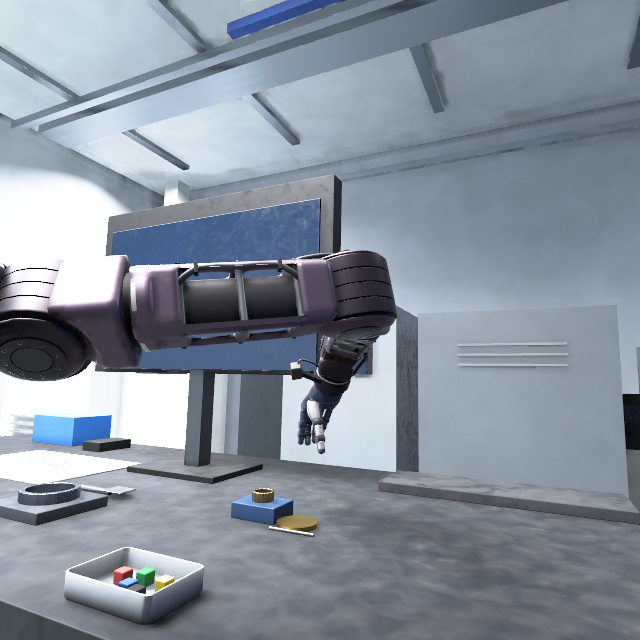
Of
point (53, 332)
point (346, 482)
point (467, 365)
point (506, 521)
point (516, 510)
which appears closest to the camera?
point (53, 332)

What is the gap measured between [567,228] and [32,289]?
394.9 centimetres

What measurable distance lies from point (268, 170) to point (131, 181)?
5.287ft

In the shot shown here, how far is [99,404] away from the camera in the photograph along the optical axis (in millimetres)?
2836

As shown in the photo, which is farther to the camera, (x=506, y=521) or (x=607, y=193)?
(x=607, y=193)

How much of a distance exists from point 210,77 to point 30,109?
1826 millimetres

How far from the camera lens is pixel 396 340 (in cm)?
248.6

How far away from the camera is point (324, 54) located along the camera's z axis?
285.6 cm

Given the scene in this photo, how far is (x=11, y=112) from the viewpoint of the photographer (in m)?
3.87

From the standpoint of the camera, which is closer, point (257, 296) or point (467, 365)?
point (257, 296)

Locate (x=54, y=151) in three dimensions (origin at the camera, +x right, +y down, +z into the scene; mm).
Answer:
(-2512, -1594, 4328)

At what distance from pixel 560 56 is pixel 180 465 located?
11.347 feet

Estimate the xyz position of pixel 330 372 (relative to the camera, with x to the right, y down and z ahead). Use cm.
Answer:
(1.7, 8.7, 75.9)

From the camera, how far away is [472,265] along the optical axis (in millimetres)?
3880

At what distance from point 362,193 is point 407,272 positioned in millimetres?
927

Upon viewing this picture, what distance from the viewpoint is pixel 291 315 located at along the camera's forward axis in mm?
473

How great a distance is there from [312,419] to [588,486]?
179.4 centimetres

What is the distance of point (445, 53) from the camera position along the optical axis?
10.040 feet

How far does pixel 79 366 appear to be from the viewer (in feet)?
1.41

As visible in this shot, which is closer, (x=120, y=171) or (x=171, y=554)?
(x=171, y=554)

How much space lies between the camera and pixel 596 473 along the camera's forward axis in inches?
79.03

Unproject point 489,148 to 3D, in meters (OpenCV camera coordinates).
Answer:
(1.417, -1.434, 3.823)

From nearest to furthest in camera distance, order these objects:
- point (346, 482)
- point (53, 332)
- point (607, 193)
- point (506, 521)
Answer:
1. point (53, 332)
2. point (506, 521)
3. point (346, 482)
4. point (607, 193)
